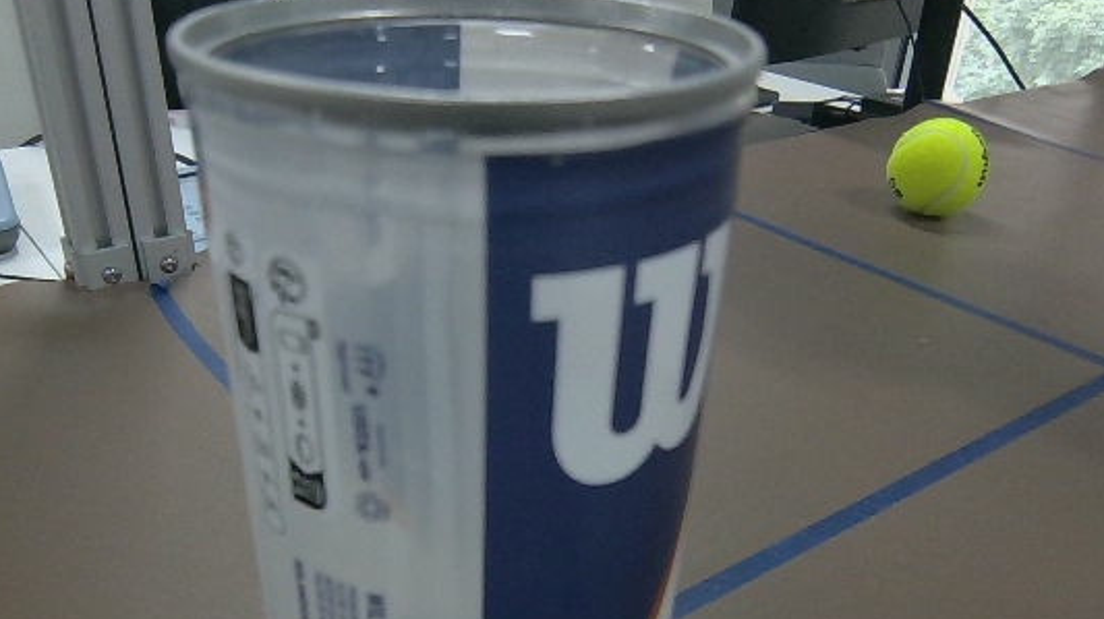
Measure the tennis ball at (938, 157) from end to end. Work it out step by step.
Actual size: about 6.7 cm
Edges: (938, 119), (938, 216)
Apparent size = 216 - 119 = 97 px
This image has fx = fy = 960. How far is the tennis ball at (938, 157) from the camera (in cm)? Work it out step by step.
Depth = focal length * actual size / apparent size = 960 * 6.7 / 97 = 66.3 cm
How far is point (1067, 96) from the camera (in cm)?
103.6
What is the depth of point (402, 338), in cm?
11.0
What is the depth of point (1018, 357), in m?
0.52
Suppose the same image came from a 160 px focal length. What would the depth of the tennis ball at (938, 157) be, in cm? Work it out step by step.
Depth = focal length * actual size / apparent size = 160 * 6.7 / 97 = 11.1 cm
